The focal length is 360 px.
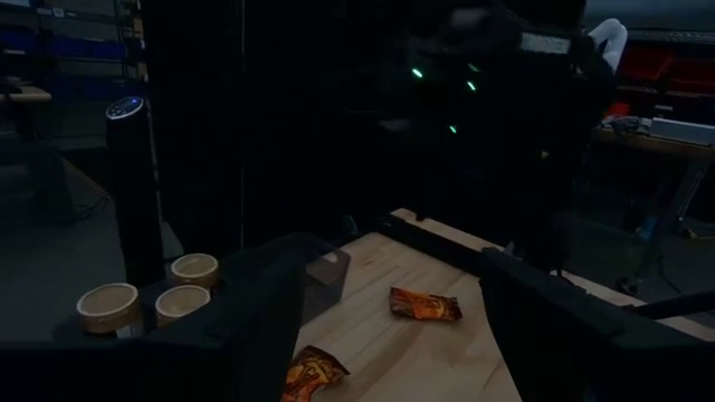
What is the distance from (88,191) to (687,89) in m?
4.890

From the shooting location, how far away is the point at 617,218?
242.5 cm

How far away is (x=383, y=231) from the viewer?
895 millimetres

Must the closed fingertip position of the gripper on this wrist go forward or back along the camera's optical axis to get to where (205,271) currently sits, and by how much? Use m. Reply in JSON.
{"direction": "forward", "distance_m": 0.367}

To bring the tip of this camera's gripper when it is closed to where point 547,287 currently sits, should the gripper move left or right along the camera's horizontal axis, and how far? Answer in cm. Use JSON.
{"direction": "right", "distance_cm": 3.1}

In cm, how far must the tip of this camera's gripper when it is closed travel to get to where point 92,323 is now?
41.7

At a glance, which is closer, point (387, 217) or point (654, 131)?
point (387, 217)

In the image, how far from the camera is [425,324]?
1.979 ft

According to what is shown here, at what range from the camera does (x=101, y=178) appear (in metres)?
2.981

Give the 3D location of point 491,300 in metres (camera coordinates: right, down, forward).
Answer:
(0.035, 0.026, 0.097)

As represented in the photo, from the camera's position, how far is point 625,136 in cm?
201.9

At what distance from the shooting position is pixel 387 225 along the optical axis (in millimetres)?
913

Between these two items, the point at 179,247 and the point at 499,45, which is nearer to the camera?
the point at 499,45

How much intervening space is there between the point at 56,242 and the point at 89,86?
2.398 m

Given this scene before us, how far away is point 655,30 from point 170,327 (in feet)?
13.708

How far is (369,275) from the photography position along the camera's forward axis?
28.37 inches

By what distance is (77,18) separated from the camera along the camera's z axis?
3.523m

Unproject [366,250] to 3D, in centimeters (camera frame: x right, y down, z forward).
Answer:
(1.5, 10.4, 81.2)

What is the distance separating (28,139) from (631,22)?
4686 millimetres

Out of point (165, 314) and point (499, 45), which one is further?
point (499, 45)

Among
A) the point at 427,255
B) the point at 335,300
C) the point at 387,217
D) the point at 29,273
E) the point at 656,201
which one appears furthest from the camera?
the point at 656,201

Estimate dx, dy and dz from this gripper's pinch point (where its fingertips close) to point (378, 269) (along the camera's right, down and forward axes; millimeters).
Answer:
(27, 115, 633)

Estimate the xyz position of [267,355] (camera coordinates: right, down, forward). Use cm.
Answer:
(-1.9, 3.2, 7.5)

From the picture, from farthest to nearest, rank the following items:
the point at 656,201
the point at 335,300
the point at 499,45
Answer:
the point at 656,201
the point at 335,300
the point at 499,45

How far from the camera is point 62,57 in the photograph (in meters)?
3.496

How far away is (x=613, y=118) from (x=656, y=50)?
143.0 cm

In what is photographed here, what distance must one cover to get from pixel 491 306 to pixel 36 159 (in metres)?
3.118
